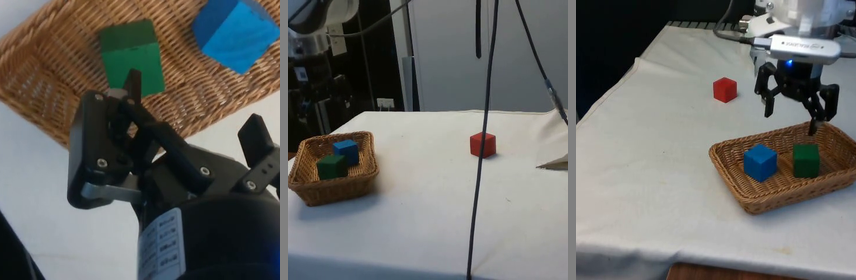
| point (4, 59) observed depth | 29.9 cm |
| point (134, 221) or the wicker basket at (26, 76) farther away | Point (134, 221) |
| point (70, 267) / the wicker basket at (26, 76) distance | 44.0 cm |
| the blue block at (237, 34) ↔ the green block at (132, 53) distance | 8.7 cm |
